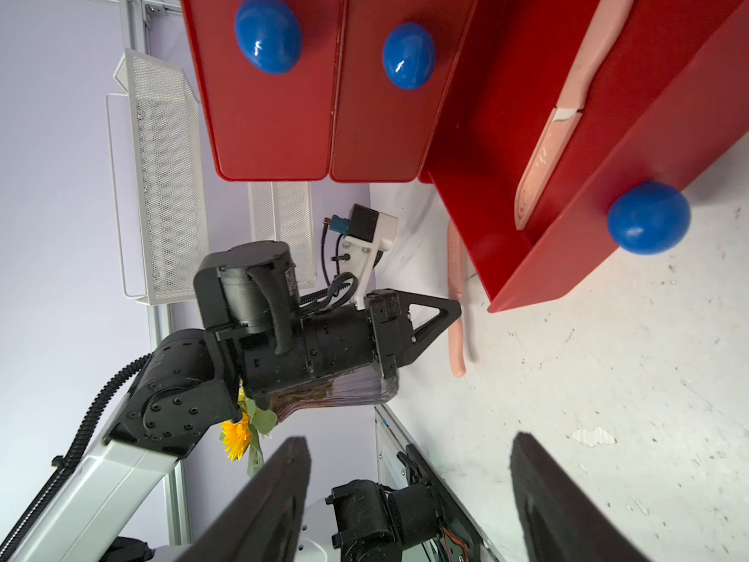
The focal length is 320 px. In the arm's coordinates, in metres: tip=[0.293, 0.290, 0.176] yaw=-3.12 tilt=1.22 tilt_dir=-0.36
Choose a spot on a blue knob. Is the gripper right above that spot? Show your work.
Blue knob: at (269, 33)
Going straight down, the gripper lands at: (719, 373)
Offset right in the picture ≈ -0.087 m
Offset up in the picture ≈ 0.146 m
Picture right, in the arm's axes = (cos(yaw), sin(yaw)) = (cos(-3.12), sin(-3.12)) = (-1.000, -0.022)
Picture up, in the arm's axes = (-sin(yaw), cos(yaw)) = (0.022, -1.000)
Move = offset right * picture right + offset up * picture up = -0.087 * (-1.000, -0.022) + 0.146 * (0.022, -1.000) = (0.090, -0.144) m
Target = tip + move = (0.293, 0.290) + (0.090, -0.144) = (0.383, 0.146) m
Distance to move = sqrt(0.090^2 + (-0.144)^2) = 0.170 m
Lined up (within 0.02 m)? 0.170 >= 0.02, so no
